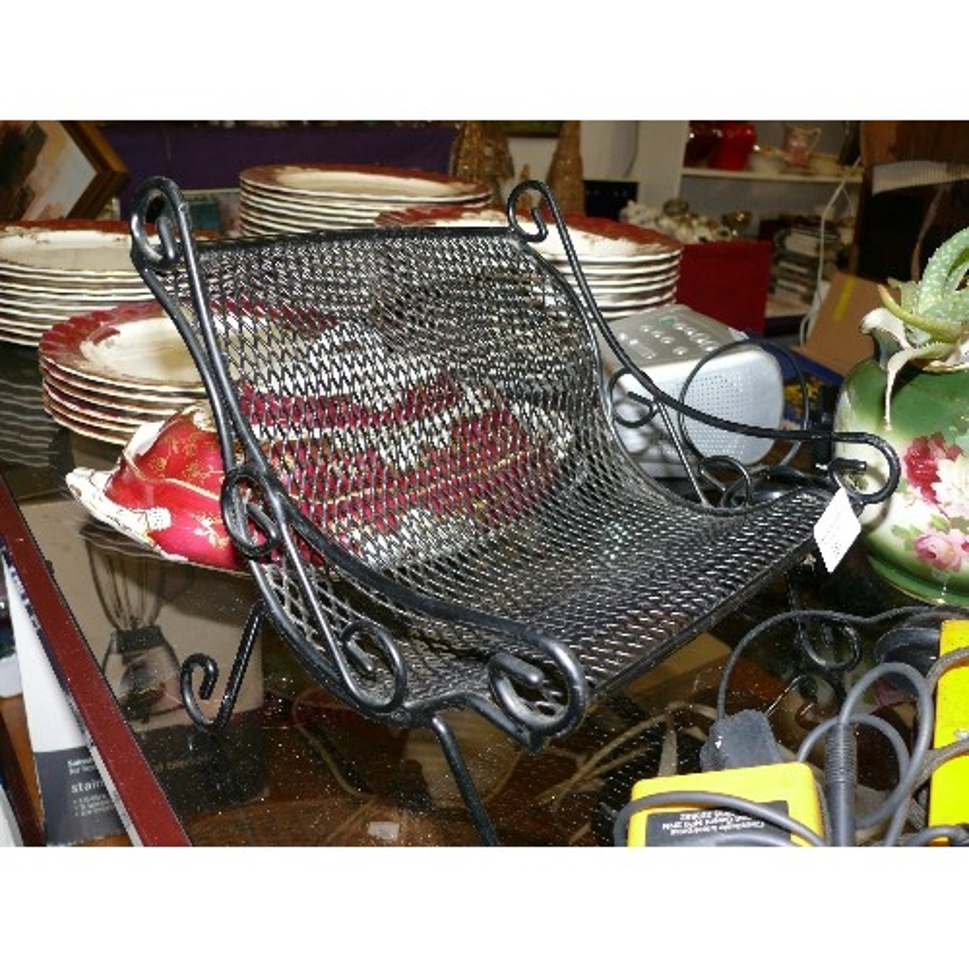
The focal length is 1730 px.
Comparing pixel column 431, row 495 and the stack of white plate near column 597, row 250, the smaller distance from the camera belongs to pixel column 431, row 495.
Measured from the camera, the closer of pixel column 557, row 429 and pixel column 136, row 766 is pixel column 136, row 766.
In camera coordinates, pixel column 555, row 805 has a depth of 38.4 inches.
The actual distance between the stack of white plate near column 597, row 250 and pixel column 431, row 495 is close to 17.4 inches.
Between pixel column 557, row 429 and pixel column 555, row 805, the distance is 11.4 inches.
